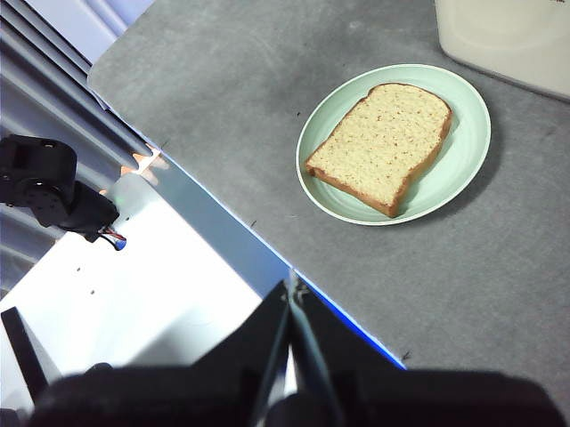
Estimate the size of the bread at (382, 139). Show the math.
Actual span ~ 14.0 cm
Edge pixels: (347, 193), (418, 88)
Apparent span = sqrt((418 - 347)**2 + (193 - 88)**2) = 127 px
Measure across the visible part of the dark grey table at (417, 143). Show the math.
Actual span ~ 28.9 cm
Edge pixels: (303, 273), (479, 73)
Apparent span = sqrt((479 - 303)**2 + (273 - 73)**2) = 266 px
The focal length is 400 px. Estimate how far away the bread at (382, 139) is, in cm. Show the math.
Depth = focal length * actual span / apparent span = 400 * 14.0 / 127 = 44.1 cm
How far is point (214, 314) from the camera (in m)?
0.44
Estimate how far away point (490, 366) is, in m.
0.32
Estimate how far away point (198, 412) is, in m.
0.05
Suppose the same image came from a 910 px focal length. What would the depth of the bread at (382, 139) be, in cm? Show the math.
Depth = focal length * actual span / apparent span = 910 * 14.0 / 127 = 100.3 cm
